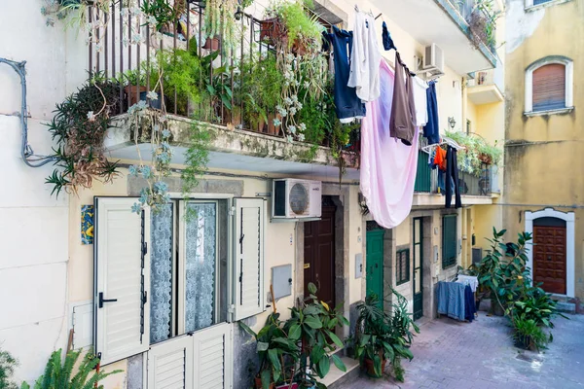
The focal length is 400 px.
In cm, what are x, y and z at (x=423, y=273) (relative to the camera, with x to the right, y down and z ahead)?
(356, 214, 1088)

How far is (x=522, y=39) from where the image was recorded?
1405 centimetres

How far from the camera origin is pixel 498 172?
46.8ft

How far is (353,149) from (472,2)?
7346 millimetres

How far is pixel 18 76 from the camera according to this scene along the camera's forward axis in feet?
11.0

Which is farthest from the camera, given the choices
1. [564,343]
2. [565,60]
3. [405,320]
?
[565,60]

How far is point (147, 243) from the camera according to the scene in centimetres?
418

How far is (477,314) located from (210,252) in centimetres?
920

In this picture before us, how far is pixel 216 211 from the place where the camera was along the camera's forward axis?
17.4 feet

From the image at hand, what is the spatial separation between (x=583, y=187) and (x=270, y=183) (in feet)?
38.6

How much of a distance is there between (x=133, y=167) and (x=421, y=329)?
878 centimetres

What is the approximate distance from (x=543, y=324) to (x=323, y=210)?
6.47m

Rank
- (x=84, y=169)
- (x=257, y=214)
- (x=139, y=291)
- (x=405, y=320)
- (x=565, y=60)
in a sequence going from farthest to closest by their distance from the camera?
(x=565, y=60) > (x=405, y=320) > (x=257, y=214) > (x=139, y=291) > (x=84, y=169)

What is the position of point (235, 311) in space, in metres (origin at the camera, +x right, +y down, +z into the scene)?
(-0.73, 1.51, 5.20)

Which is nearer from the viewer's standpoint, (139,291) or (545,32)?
(139,291)

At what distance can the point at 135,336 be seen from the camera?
4.07 metres

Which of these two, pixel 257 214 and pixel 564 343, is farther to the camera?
pixel 564 343

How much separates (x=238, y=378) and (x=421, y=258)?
7043 mm

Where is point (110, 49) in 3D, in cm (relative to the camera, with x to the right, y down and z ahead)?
(-183, -147, 407)

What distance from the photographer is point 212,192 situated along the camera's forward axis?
497 centimetres

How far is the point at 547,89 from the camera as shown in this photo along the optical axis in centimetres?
1352

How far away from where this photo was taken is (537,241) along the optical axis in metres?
13.6

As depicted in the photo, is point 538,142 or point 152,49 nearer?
point 152,49
